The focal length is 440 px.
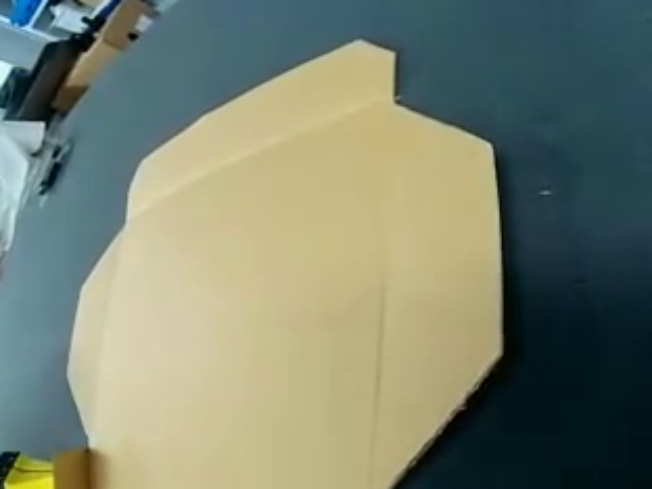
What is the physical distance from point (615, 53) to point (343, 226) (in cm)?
11.1

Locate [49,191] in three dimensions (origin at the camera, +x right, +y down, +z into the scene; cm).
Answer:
(-34.4, -9.1, 48.0)

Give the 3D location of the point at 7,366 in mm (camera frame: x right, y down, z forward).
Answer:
(-371, 113, 399)

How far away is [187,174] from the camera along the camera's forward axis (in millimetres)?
231

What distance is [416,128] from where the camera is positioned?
0.144 metres

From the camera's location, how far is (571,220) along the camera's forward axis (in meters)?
0.103

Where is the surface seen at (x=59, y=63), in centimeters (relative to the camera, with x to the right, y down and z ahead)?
(-122.7, -96.6, 171.6)

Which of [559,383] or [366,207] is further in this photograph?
[366,207]

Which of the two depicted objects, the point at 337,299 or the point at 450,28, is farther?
the point at 450,28

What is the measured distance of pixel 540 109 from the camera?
4.74 inches

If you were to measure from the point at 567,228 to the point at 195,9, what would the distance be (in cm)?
40.0

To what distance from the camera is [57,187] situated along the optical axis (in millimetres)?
458

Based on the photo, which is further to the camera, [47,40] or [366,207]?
[47,40]

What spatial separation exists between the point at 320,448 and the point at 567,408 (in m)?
0.071

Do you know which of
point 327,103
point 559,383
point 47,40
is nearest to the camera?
point 559,383

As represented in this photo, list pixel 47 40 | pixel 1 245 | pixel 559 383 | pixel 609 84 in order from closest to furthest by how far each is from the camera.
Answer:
pixel 559 383, pixel 609 84, pixel 1 245, pixel 47 40

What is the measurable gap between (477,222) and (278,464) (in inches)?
3.74

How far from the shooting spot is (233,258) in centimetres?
17.7

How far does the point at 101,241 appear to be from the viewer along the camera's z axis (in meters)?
0.288

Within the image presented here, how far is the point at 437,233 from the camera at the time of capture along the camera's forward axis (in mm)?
123

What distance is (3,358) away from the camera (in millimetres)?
423

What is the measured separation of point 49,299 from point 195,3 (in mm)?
318

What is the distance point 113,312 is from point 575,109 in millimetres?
242
